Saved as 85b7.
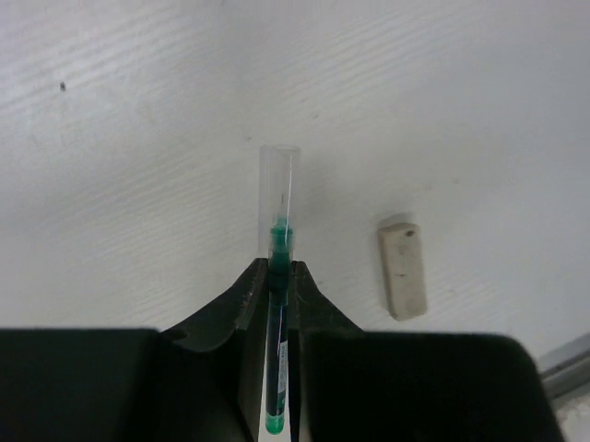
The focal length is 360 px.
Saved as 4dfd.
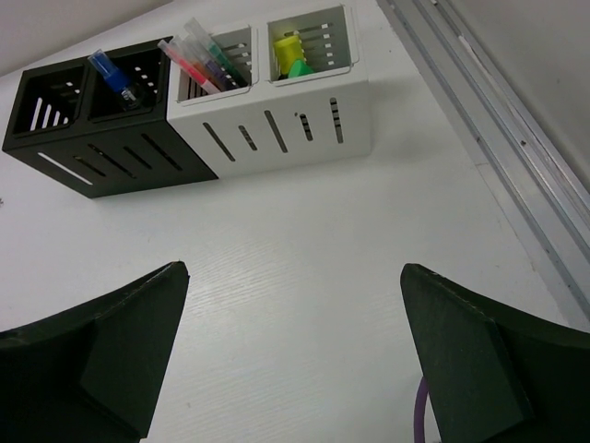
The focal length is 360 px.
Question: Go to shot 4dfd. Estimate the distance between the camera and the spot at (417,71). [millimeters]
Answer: The camera sees the spot at (417,71) at a depth of 446 mm.

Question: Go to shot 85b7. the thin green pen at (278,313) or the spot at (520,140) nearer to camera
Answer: The nearer to the camera, of the thin green pen at (278,313) and the spot at (520,140), is the thin green pen at (278,313).

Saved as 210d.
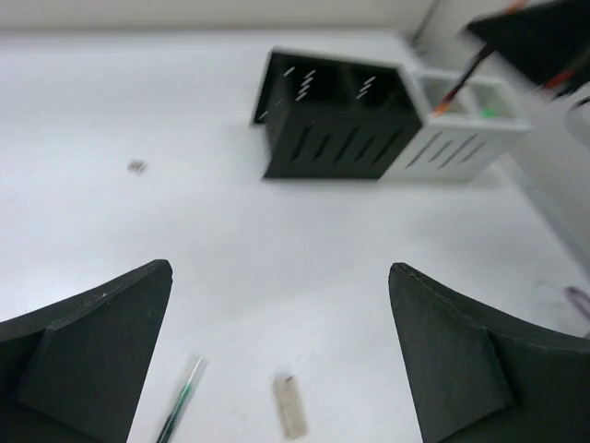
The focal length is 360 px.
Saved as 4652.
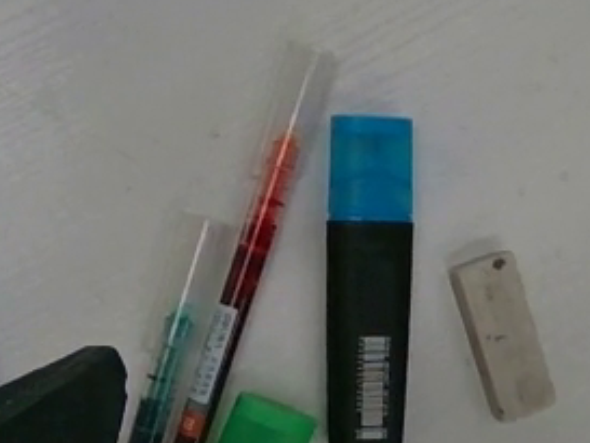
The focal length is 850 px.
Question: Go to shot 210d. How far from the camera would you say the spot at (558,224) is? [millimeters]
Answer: From where the picture was taken, the spot at (558,224) is about 638 mm away.

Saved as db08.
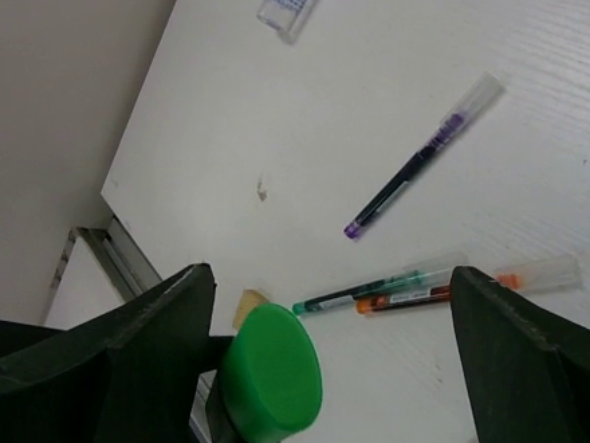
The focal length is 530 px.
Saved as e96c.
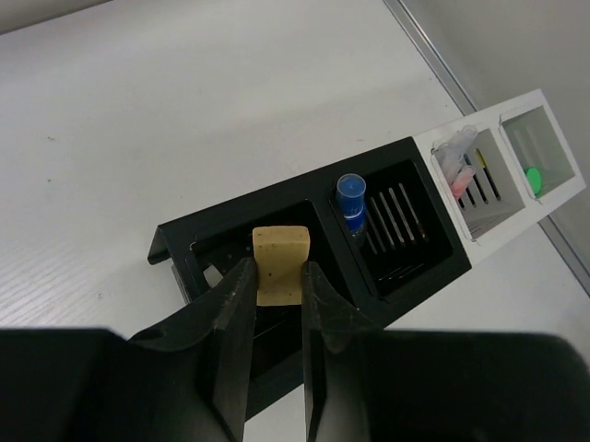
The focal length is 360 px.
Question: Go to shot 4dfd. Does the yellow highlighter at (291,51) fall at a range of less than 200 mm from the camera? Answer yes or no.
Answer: no

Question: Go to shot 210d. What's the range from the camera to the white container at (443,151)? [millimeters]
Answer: Measured from the camera, the white container at (443,151) is 517 mm away.

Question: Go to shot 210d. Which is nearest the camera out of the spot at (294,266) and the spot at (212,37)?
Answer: Between the spot at (294,266) and the spot at (212,37), the one more in the foreground is the spot at (294,266).

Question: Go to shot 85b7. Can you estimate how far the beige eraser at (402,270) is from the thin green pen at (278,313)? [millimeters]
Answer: The distance from the thin green pen at (278,313) to the beige eraser at (402,270) is 81 mm.

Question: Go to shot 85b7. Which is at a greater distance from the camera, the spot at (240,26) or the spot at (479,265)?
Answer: In terms of distance to the camera, between the spot at (240,26) and the spot at (479,265) the larger belongs to the spot at (479,265).

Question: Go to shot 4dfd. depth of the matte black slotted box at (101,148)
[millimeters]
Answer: The image puts the matte black slotted box at (101,148) at a depth of 374 mm.

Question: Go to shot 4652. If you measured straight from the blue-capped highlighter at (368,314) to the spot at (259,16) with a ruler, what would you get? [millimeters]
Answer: distance from the blue-capped highlighter at (368,314) to the spot at (259,16) is roughly 97 mm

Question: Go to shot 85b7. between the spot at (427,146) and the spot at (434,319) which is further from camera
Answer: Comparing how far the spot at (427,146) and the spot at (434,319) are from the camera, the farther is the spot at (434,319).

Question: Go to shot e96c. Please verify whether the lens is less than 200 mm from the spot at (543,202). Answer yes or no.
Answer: no

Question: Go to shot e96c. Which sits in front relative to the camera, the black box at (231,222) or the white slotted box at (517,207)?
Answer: Between the white slotted box at (517,207) and the black box at (231,222), the nearer to the camera turns out to be the black box.

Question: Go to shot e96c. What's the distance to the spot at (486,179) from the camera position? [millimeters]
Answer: The spot at (486,179) lies at roughly 314 mm from the camera.

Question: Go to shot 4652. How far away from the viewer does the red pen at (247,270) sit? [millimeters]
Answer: The red pen at (247,270) is at a depth of 257 mm.

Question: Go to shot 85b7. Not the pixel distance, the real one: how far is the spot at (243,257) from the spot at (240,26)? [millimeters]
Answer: The straight-line distance between the spot at (243,257) and the spot at (240,26) is 110 mm.

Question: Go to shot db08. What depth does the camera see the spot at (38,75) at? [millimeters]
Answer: The range from the camera to the spot at (38,75) is 585 mm.

